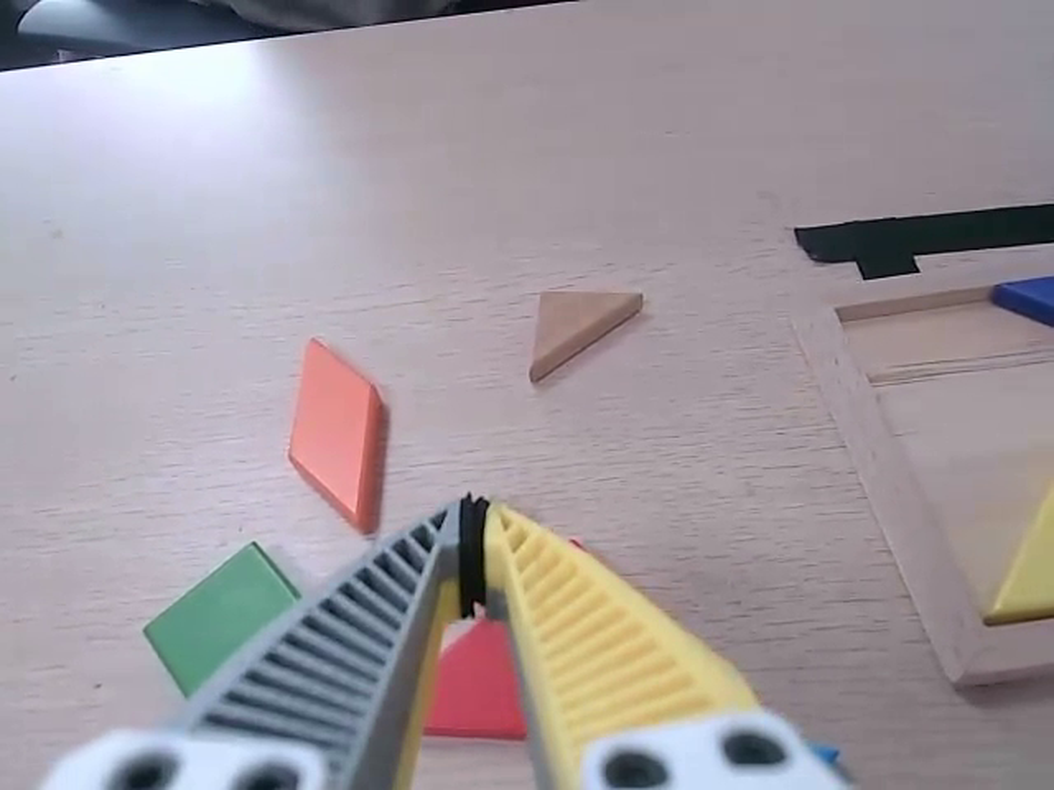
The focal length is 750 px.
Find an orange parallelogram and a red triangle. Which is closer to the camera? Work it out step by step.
Orange parallelogram: at (336, 432), depth ~ 22.9 cm
Red triangle: at (483, 678), depth ~ 18.4 cm
Depths: 18.4 < 22.9
Closer to the camera: red triangle
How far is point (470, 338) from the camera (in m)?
0.26
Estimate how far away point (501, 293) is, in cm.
26.5
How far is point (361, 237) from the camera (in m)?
0.29
